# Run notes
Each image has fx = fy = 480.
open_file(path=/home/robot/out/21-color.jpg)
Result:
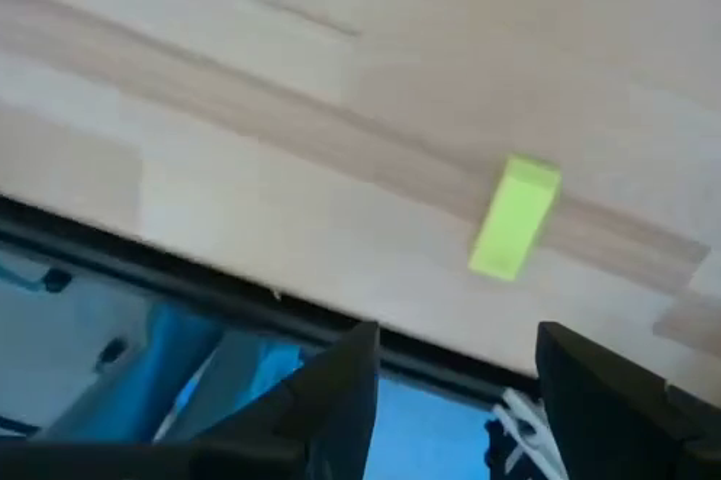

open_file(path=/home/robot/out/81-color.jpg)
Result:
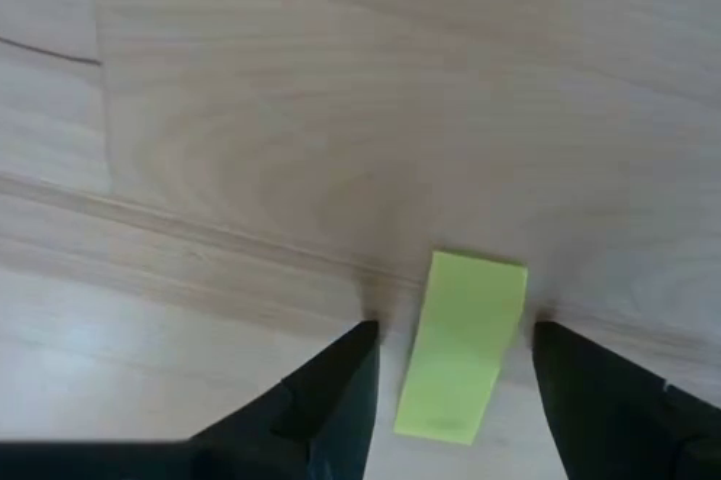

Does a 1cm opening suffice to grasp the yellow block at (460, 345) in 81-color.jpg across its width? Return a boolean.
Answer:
False
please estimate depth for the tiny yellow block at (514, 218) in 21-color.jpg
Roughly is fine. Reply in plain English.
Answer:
The distance from the camera to the tiny yellow block at (514, 218) in 21-color.jpg is 18cm.
